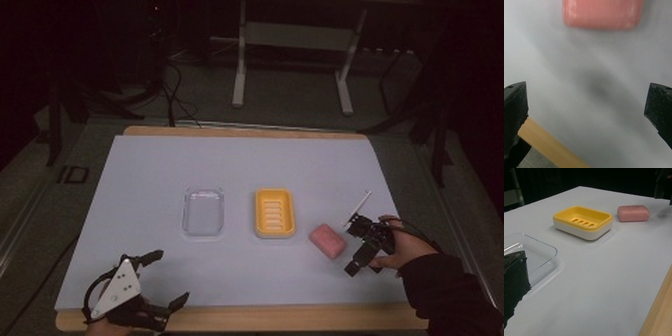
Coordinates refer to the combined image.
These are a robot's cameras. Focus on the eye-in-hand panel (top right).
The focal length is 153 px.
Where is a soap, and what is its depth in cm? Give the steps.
Location: (603, 13)
Opposite edges: (563, 15), (640, 15)
Size in the image = 640 - 563 = 77 px
Actual size ~ 5.2 cm
Depth = focal length * actual size / size in the image = 153 * 5.2 / 77 = 10.3 cm
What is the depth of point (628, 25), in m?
0.102
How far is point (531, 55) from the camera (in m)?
0.144
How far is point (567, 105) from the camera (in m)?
0.157
